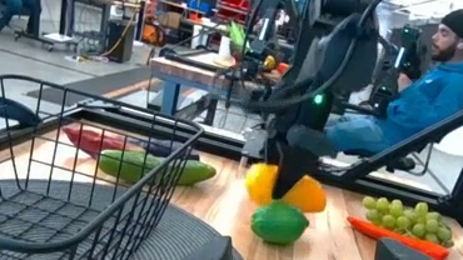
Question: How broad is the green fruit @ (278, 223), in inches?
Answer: ~2 in.

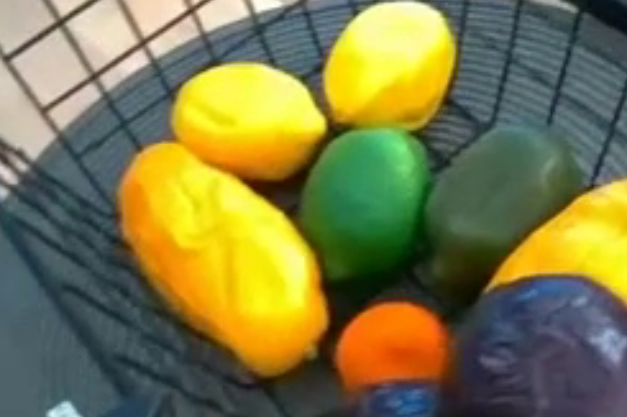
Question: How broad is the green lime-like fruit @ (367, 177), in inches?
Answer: ~2 in.

